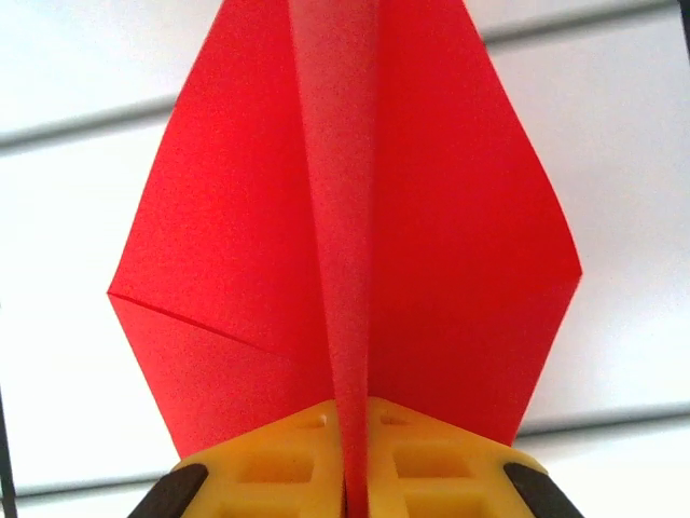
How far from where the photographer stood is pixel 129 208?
0.118 metres

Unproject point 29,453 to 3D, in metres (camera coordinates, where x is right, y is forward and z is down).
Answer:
(-0.090, 0.120, 0.054)

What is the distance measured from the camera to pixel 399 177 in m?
0.092

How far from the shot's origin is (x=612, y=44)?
10.7cm

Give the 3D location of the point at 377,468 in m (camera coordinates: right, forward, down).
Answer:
(0.005, 0.062, 0.030)

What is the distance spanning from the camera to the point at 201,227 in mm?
97

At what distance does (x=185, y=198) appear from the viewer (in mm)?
96

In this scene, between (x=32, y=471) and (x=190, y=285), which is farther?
(x=32, y=471)

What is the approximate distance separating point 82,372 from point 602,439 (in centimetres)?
14.0

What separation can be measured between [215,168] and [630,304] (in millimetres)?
106

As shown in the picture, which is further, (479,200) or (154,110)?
(154,110)

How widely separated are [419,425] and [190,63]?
0.110 metres

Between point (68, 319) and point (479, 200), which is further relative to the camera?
point (68, 319)

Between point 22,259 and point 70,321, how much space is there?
0.023m

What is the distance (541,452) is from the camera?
0.107 metres

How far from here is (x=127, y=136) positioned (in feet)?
0.390

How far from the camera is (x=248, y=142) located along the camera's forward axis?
0.094 metres
